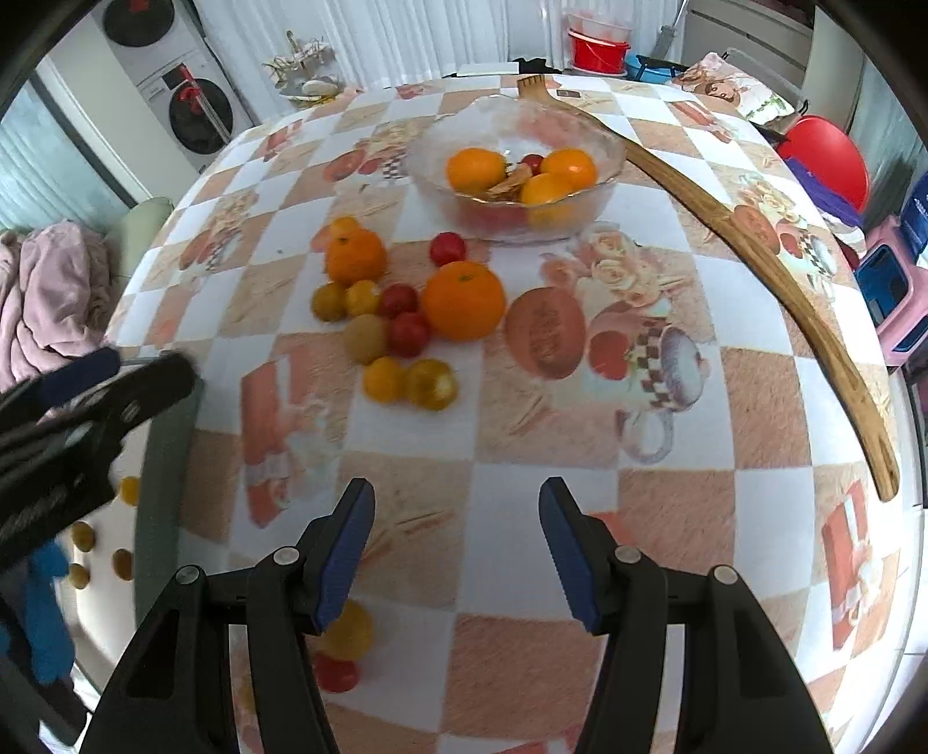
[request] Does the upper-center orange measure less than 2cm from side to side?
[reply] no
